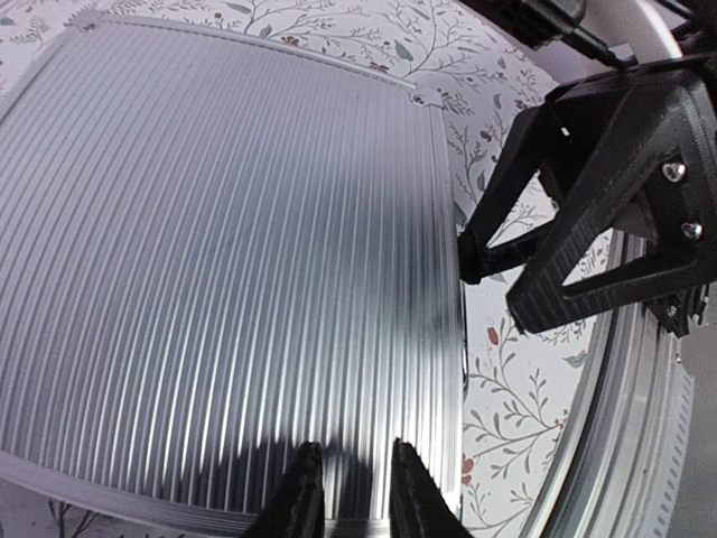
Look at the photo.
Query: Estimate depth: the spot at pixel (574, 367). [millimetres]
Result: That's 222mm.
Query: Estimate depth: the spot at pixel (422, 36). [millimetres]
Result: That's 341mm.
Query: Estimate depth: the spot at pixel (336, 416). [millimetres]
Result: That's 103mm.
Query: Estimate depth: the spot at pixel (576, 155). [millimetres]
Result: That's 145mm.
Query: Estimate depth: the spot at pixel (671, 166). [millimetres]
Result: That's 82mm.
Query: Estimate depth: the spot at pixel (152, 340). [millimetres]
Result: That's 94mm.
